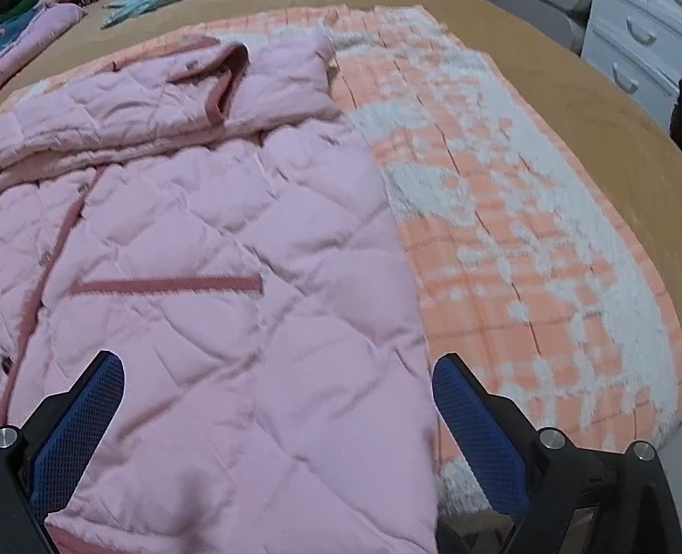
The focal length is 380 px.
the spot at pixel <472, 396> observed depth (centimetres) = 9.4
the spot at pixel <20, 11> vs the spot at pixel <388, 318> nearer camera = spot at pixel <388, 318>
additional distance the spot at pixel <513, 68> beyond the spot at pixel <528, 109> (centimetres) = 6.9
the spot at pixel <287, 474>-the spot at pixel <444, 86> closer to camera = spot at pixel <287, 474>
Euclidean the spot at pixel <472, 396>–the spot at pixel <528, 109> (centimetres) = 43.4
